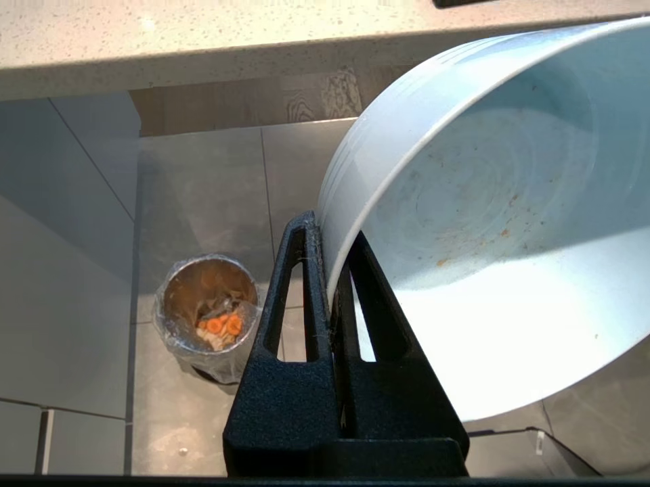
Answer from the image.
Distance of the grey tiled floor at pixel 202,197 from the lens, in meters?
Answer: I'd say 1.254 meters.
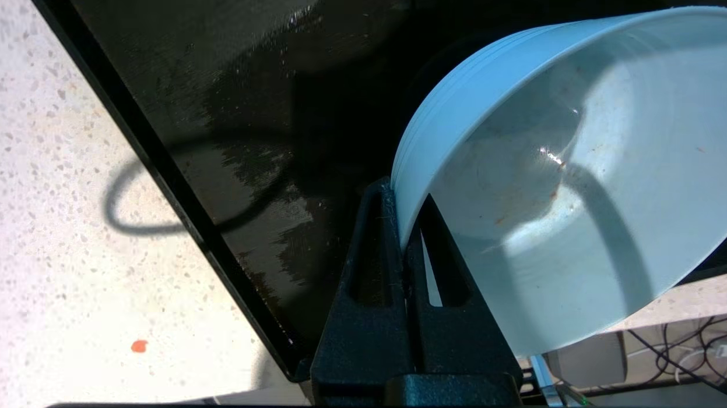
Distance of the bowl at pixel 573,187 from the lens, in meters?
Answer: I'd say 0.163 meters.
